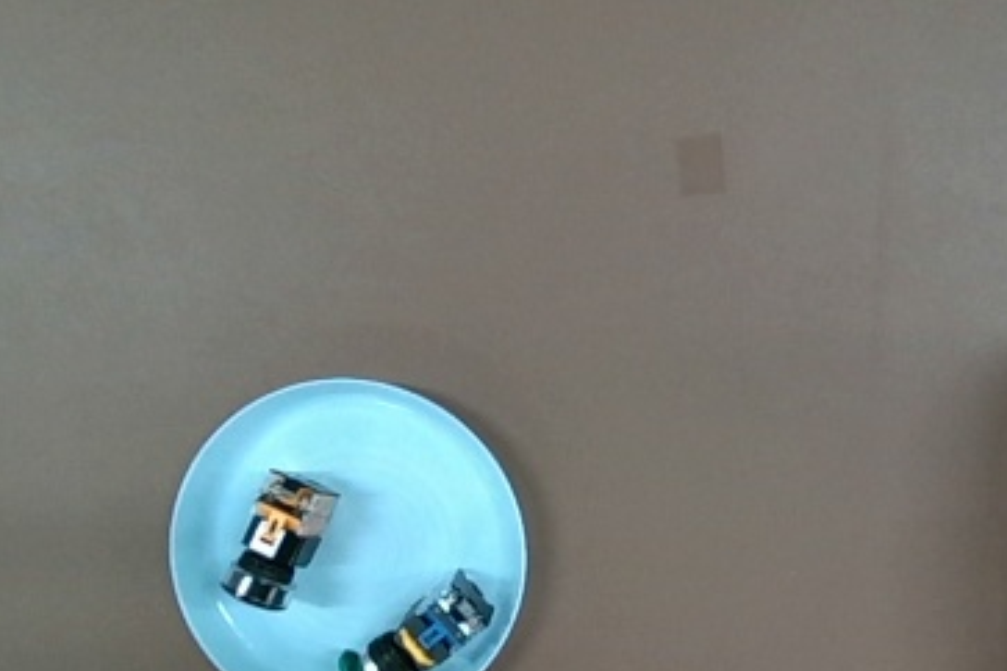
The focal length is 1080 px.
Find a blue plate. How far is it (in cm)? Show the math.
Position in the image: (425, 508)
Opposite edges: (170, 553), (525, 553)
Apparent span = 525 - 170 = 355 px
Actual span ~ 18.5 cm
Distance from the camera = focal length * actual span / apparent span = 1080 * 18.5 / 355 = 56.3 cm
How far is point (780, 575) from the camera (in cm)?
57.8
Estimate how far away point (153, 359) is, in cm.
56.1
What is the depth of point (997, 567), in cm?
57.9
